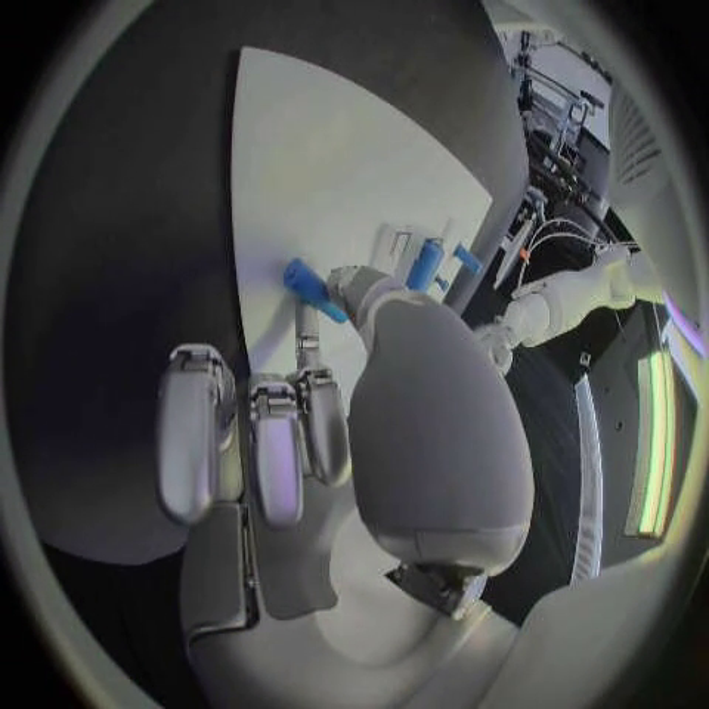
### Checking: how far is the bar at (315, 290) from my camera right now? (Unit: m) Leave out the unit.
0.128

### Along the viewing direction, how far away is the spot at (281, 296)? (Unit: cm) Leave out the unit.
12.7

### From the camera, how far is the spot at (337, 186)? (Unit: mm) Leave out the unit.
104

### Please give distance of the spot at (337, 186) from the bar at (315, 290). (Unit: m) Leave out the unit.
0.055

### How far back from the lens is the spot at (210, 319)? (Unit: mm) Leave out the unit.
100

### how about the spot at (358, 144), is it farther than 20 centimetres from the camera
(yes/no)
no

